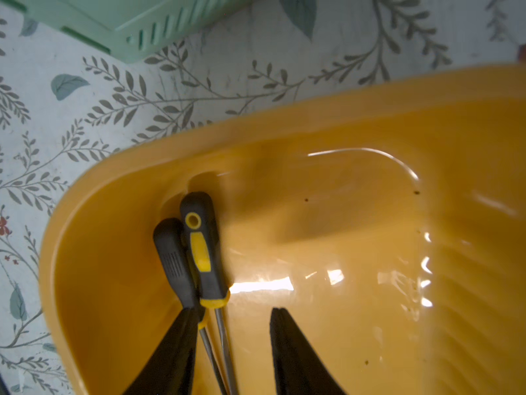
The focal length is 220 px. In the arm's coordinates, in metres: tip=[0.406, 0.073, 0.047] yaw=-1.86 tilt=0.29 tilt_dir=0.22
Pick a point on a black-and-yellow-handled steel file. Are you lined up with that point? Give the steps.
Black-and-yellow-handled steel file: pixel (196, 207)
Spot straight below the gripper: (246, 273)
Error right in the image: about -0.023 m
Error up in the image: about 0.040 m
Image right, in the arm's axes = (cos(yaw), sin(yaw)) = (cos(-1.86), sin(-1.86)) = (-0.285, -0.958)
Image up, in the arm's axes = (-sin(yaw), cos(yaw)) = (0.958, -0.285)
Move = error right * image right + error up * image up = -0.023 * (-0.285, -0.958) + 0.040 * (0.958, -0.285) = (0.045, 0.011) m
Target = tip + move = (0.406, 0.073) + (0.045, 0.011) = (0.451, 0.084) m
Distance to move = sqrt(0.045^2 + 0.011^2) = 0.046 m
Lined up (within 0.02 m)? 0.046 >= 0.02, so no
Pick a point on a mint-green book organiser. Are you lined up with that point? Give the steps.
Mint-green book organiser: pixel (128, 29)
Spot straight below the gripper: (246, 273)
Error right in the image: about -0.045 m
Error up in the image: about 0.111 m
Image right, in the arm's axes = (cos(yaw), sin(yaw)) = (cos(-1.86), sin(-1.86)) = (-0.285, -0.958)
Image up, in the arm's axes = (-sin(yaw), cos(yaw)) = (0.958, -0.285)
Move = error right * image right + error up * image up = -0.045 * (-0.285, -0.958) + 0.111 * (0.958, -0.285) = (0.119, 0.011) m
Target = tip + move = (0.406, 0.073) + (0.119, 0.011) = (0.525, 0.084) m
Distance to move = sqrt(0.119^2 + 0.011^2) = 0.120 m
Lined up (within 0.02 m)? 0.120 >= 0.02, so no
